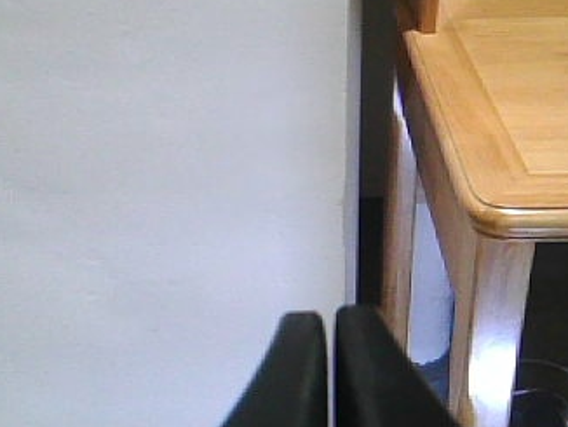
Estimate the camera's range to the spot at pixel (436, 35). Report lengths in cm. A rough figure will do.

76 centimeters.

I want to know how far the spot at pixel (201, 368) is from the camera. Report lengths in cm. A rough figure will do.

96 centimeters.

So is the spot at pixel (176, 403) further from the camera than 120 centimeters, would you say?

Nope.

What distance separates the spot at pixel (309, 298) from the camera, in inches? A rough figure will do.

36 inches.

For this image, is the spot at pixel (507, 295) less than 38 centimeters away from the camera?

Nope.

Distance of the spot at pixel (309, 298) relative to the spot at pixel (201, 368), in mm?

148 millimeters.

